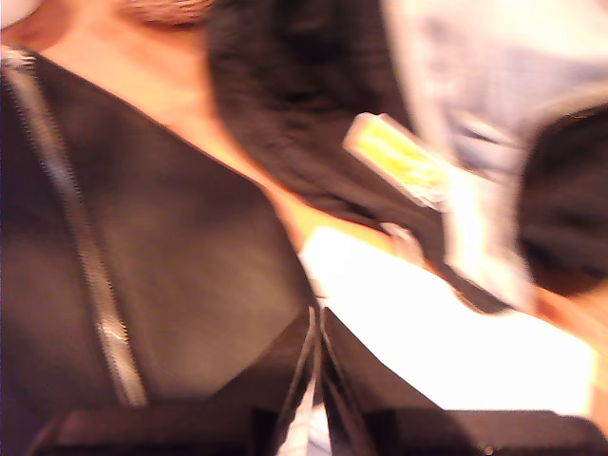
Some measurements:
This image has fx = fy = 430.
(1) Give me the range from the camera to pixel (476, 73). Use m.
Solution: 0.320m.
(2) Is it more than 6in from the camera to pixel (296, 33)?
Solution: Yes.
